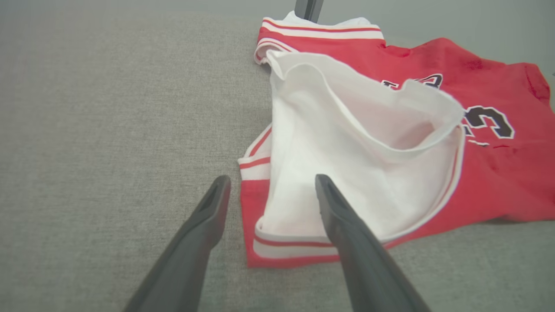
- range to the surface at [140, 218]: 0.120 meters
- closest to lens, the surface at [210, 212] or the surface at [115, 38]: the surface at [210, 212]
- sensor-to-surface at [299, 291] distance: 0.115 meters
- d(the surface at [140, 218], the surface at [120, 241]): 0.014 meters
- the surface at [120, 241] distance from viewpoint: 0.112 meters
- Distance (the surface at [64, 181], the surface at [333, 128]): 0.165 meters
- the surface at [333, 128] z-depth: 0.124 meters
